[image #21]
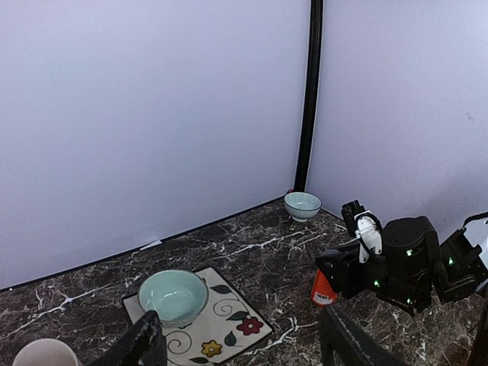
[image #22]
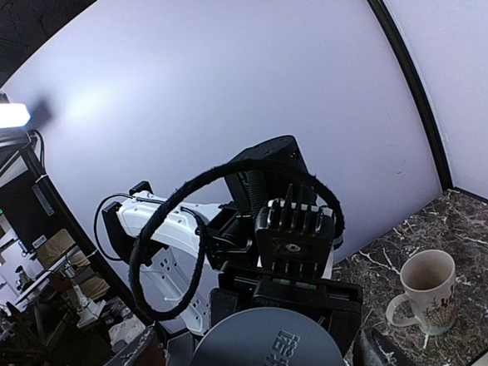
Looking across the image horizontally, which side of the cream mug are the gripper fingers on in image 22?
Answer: left
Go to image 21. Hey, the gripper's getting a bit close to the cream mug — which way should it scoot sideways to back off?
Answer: right
